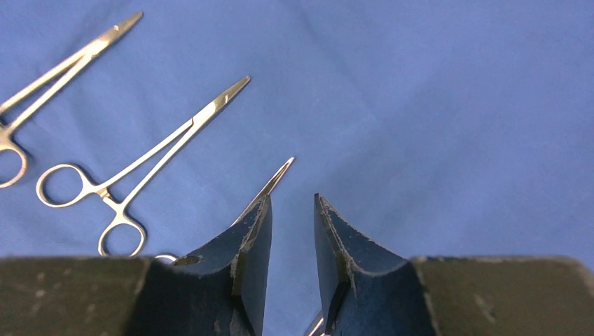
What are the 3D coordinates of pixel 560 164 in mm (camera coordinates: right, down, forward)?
(199, -4, 225)

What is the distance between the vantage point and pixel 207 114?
18.4 centimetres

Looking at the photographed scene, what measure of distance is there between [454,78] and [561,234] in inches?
5.88

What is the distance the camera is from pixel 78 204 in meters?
0.179

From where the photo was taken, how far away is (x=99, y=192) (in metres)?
0.179

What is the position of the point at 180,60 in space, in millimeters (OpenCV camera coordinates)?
(-69, -65, 181)

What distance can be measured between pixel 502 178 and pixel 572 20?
0.122 m

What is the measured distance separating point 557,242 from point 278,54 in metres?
0.251

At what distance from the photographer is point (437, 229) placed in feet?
0.709

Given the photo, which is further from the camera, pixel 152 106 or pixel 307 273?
pixel 307 273

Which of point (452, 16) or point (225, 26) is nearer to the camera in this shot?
point (225, 26)

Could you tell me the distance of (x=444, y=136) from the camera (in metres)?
0.210

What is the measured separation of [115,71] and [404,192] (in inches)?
7.81

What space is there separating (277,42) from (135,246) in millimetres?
155

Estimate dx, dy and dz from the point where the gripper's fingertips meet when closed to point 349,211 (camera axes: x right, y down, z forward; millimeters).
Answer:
(38, 12, 56)

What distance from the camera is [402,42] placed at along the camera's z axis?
0.199 m

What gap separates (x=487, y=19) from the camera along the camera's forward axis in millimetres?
206

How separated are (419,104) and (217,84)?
13.4cm

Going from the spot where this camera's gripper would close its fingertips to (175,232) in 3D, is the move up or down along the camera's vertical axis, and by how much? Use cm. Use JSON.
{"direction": "down", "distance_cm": 2.3}

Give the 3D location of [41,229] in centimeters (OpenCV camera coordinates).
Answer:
(-15.1, 3.6, 17.8)

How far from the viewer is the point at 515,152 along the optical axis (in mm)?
219

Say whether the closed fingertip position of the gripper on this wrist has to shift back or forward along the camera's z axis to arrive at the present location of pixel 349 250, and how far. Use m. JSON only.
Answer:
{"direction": "back", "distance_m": 0.068}

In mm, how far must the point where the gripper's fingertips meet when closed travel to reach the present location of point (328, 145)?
63

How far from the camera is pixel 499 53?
8.27 inches

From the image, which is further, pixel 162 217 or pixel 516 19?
pixel 516 19
